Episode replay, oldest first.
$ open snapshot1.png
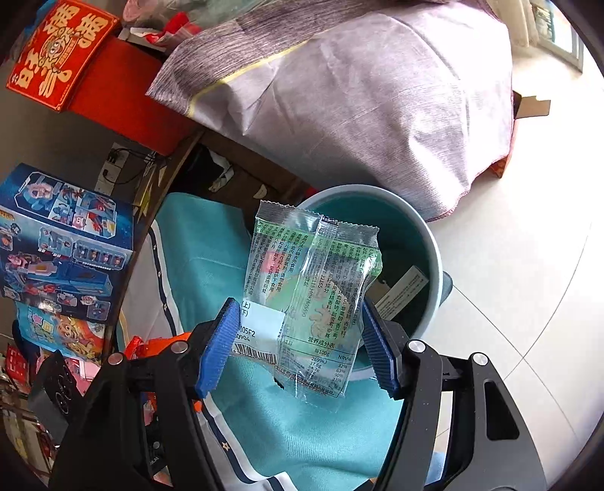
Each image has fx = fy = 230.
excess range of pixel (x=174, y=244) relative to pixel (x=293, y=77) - 94 mm.
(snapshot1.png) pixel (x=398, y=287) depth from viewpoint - 283 mm.
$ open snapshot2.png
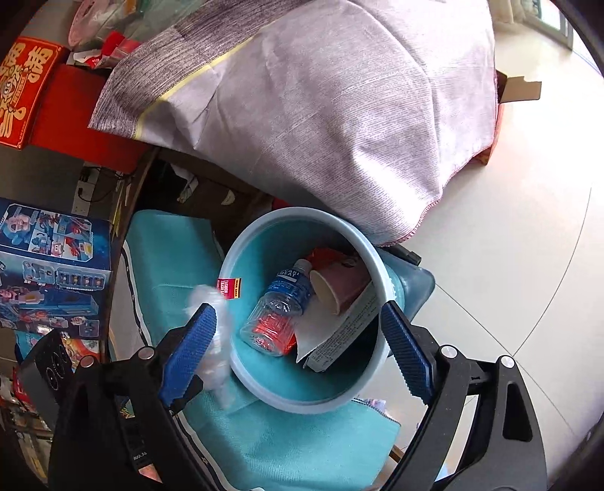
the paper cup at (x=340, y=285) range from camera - 277 mm.
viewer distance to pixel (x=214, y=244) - 539 mm.
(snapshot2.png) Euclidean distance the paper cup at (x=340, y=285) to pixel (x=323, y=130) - 178 mm.
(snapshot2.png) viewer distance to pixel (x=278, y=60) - 218 mm.
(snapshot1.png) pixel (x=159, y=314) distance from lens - 388 mm.
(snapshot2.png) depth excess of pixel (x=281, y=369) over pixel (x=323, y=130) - 94 mm.
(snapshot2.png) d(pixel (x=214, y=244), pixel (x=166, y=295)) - 227 mm.
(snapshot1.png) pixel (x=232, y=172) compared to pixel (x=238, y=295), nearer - Pixel (x=238, y=295).
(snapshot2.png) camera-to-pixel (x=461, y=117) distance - 209 mm.
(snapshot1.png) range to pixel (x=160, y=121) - 432 mm.
